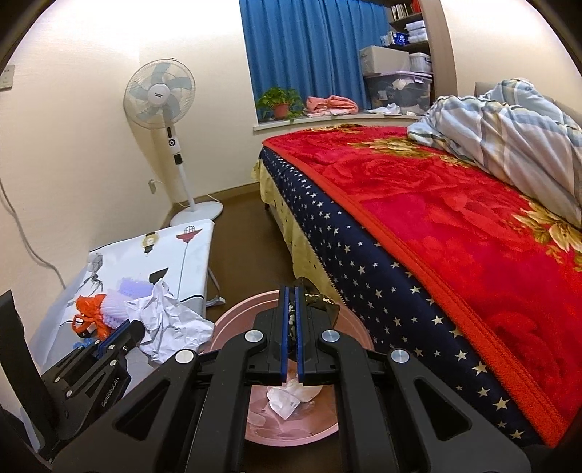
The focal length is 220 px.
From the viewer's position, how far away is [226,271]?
98.8cm

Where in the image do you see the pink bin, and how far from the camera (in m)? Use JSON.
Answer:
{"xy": [232, 320], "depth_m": 0.343}

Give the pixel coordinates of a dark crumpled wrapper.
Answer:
(317, 299)

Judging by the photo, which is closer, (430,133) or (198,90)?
(430,133)

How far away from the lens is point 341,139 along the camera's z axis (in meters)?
0.758

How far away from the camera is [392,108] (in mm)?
1691

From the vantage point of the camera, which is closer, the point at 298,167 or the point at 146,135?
the point at 298,167

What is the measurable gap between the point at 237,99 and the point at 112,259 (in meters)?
1.310

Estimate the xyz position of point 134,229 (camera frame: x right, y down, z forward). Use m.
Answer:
(-0.788, -0.048, 0.927)

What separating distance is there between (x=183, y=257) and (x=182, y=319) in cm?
32.0

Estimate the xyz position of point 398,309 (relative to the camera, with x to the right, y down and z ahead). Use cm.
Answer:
(10.6, 6.9, 19.4)

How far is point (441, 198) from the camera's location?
284mm

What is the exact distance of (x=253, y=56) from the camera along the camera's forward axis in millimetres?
1596

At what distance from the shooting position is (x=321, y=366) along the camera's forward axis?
0.066 meters

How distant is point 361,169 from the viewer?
414 mm

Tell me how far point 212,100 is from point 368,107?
1.701 meters

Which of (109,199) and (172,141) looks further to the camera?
(172,141)

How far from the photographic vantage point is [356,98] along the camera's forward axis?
2018 millimetres

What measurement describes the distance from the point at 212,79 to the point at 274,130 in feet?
1.997
